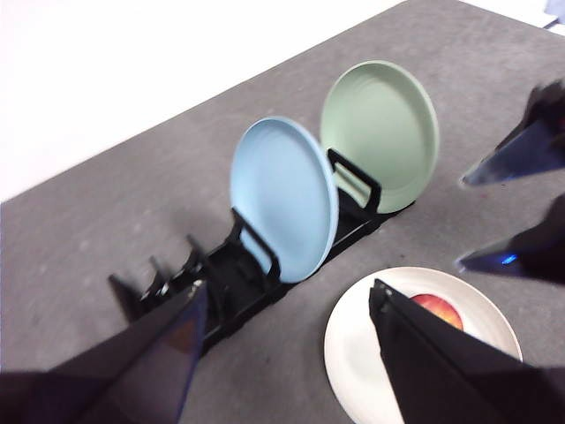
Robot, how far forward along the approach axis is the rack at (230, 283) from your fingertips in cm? 35.1
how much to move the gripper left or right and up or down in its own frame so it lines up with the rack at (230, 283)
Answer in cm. left: 7.8 and down: 20.3
